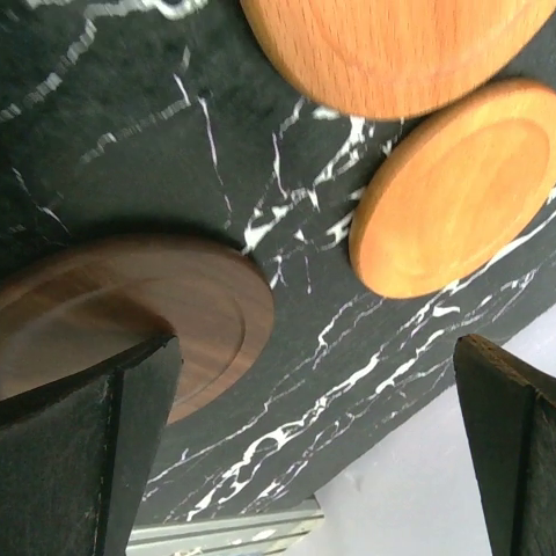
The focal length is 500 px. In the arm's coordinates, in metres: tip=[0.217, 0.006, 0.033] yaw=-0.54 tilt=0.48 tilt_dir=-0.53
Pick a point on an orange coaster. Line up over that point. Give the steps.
Orange coaster: pixel (465, 180)
Where the gripper would land: (275, 281)
Error right in the image ≈ 0.067 m
Error up in the image ≈ 0.021 m
Image right, in the arm's axes = (cos(yaw), sin(yaw)) = (cos(-0.54), sin(-0.54)) = (0.858, -0.514)
Image up, in the arm's axes = (-sin(yaw), cos(yaw)) = (0.514, 0.858)
Move = error right · image right + error up · image up = 0.067 · (0.858, -0.514) + 0.021 · (0.514, 0.858) = (0.068, -0.016) m
Target = tip + move = (0.217, 0.006) + (0.068, -0.016) = (0.285, -0.010) m
Distance to move = √(0.068² + (-0.016)²) = 0.070 m
Already lined up (within 0.02 m)? 0.070 ≥ 0.02, so no
